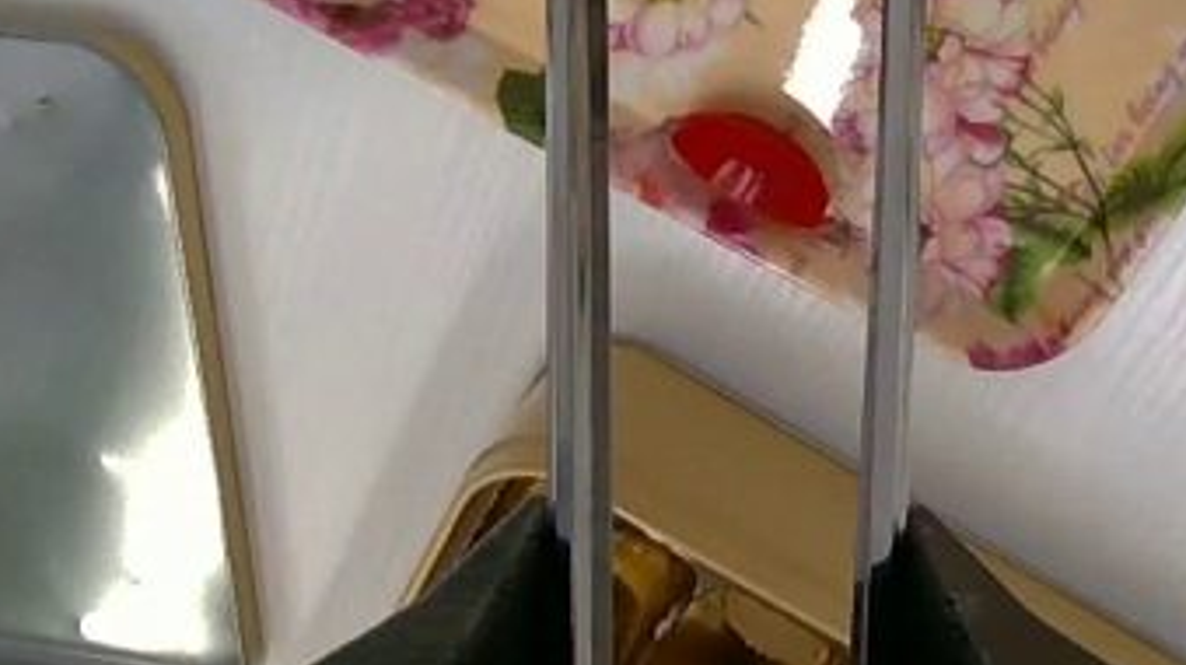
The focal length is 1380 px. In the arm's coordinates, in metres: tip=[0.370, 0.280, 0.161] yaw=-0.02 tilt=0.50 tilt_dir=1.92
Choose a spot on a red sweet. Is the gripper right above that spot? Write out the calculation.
Red sweet: at (750, 169)
Spot straight below the gripper: (869, 176)
Offset right in the picture ~ -0.022 m
Offset up in the picture ~ 0.004 m
Picture right, in the arm's axes = (cos(yaw), sin(yaw)) = (cos(-0.02), sin(-0.02)) = (1.000, -0.020)
Picture up, in the arm's axes = (-sin(yaw), cos(yaw)) = (0.020, 1.000)
Move = offset right * picture right + offset up * picture up = -0.022 * (1.000, -0.020) + 0.004 * (0.020, 1.000) = (-0.022, 0.004) m
Target = tip + move = (0.370, 0.280) + (-0.022, 0.004) = (0.348, 0.284) m
Distance to move = sqrt((-0.022)**2 + 0.004**2) = 0.022 m
Lined up (within 0.02 m)? 0.022 >= 0.02, so no
